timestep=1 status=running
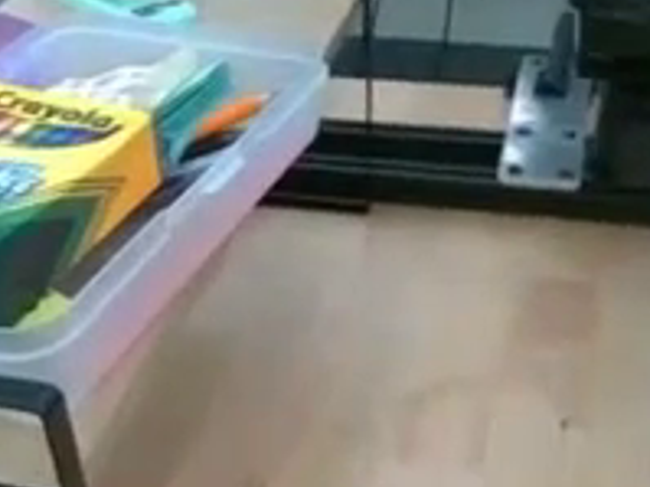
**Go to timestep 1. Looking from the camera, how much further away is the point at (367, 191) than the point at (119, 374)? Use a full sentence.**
The offset in depth of the point at (367, 191) relative to the point at (119, 374) is 37.5 cm.

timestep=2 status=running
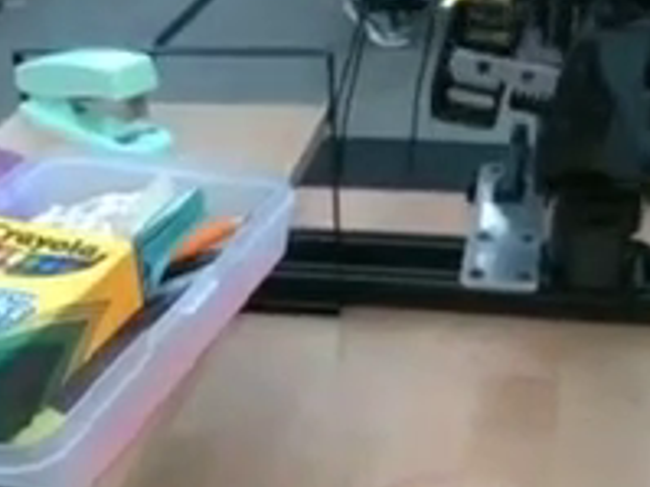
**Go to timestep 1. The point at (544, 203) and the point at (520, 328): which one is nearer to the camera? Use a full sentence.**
Between the point at (520, 328) and the point at (544, 203), the nearer to the camera turns out to be the point at (520, 328).

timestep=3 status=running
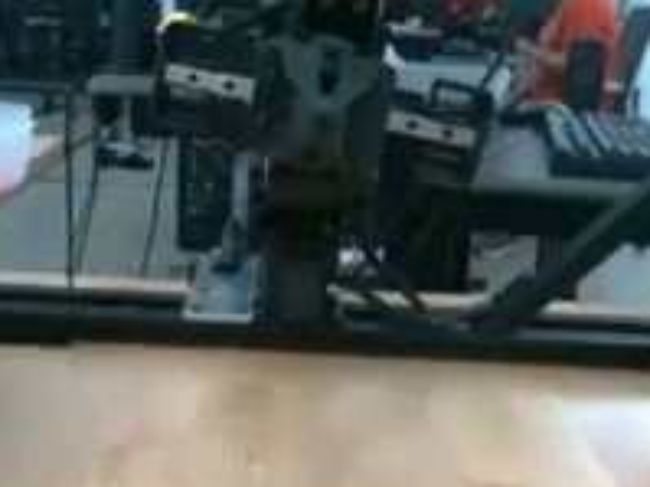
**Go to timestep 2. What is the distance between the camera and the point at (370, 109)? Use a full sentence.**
Relative to the camera, the point at (370, 109) sits at a depth of 329.7 cm.

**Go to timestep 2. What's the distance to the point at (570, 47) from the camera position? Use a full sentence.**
From where the picture was taken, the point at (570, 47) is about 51.0 cm away.

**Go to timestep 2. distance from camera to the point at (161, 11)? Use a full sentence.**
The point at (161, 11) lies at roughly 433.4 cm from the camera.

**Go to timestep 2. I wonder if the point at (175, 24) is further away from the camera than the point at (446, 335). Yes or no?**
Yes

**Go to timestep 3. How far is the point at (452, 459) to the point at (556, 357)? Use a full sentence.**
The estimated distance from the point at (556, 357) to the point at (452, 459) is 19.6 cm.

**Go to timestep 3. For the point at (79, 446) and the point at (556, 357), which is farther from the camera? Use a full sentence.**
Of the point at (79, 446) and the point at (556, 357), the one farther from the camera is the point at (556, 357).

